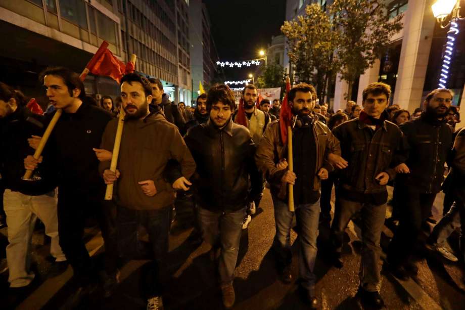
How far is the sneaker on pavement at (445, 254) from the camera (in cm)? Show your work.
Edges: (438, 247), (456, 261)
True size ≈ 34.2 cm
Apparent size = √((456 − 438)² + (261 − 247)²) = 23 px
Focal length ≈ 230 px
Distance = focal length × true size ÷ apparent size = 230 × 34.2 ÷ 23 = 342.0 cm
